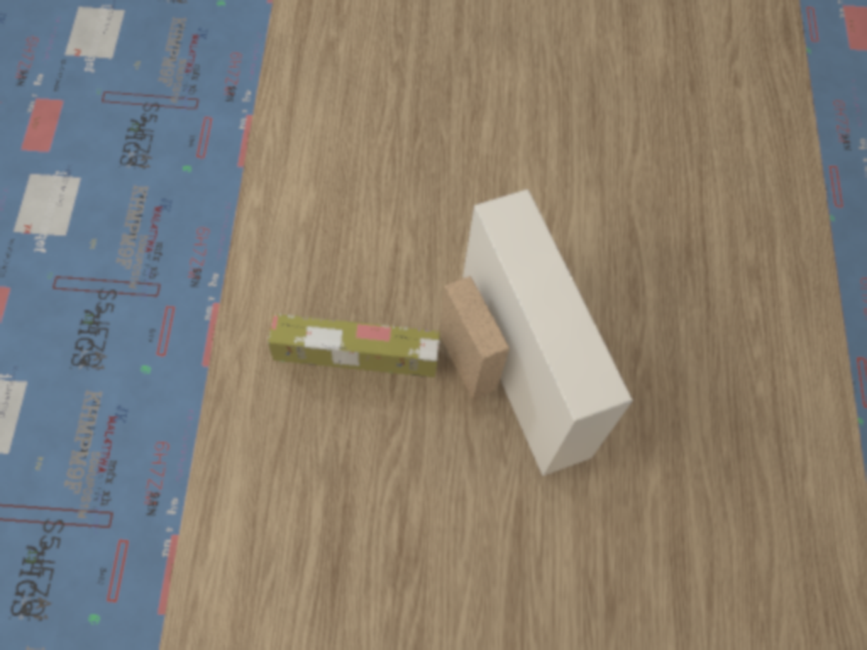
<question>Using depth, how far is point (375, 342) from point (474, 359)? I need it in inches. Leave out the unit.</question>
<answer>3</answer>
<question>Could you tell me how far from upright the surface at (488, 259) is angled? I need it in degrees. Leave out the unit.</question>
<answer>0</answer>
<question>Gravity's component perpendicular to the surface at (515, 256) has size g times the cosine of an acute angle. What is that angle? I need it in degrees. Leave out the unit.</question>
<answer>0</answer>
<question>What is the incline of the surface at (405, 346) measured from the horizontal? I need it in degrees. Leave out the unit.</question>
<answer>0</answer>
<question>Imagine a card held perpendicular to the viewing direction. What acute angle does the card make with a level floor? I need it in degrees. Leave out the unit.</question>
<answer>25</answer>
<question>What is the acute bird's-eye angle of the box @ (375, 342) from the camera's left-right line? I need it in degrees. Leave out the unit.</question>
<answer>5</answer>
